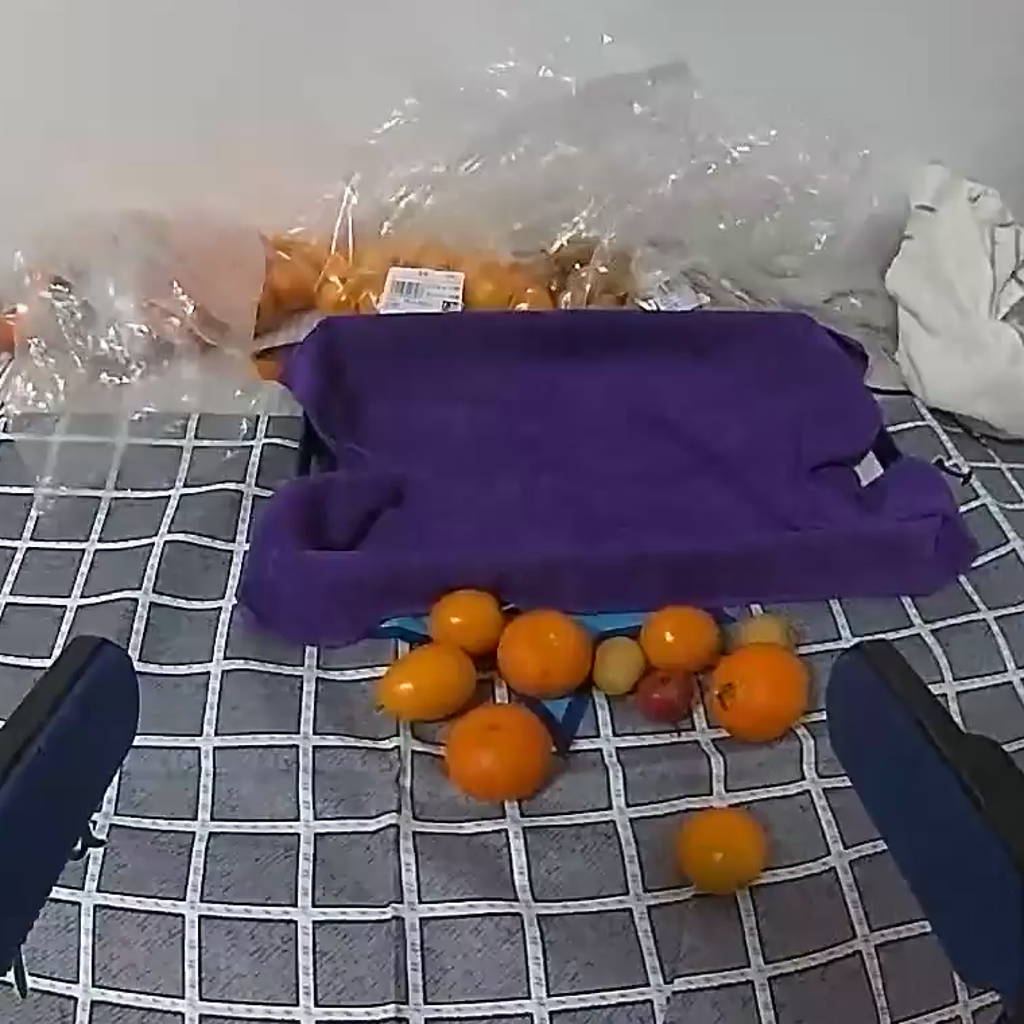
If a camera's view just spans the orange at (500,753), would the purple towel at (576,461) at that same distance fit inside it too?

no

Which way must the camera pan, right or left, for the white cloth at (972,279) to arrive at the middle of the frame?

right

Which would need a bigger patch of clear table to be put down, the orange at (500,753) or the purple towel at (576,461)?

the purple towel

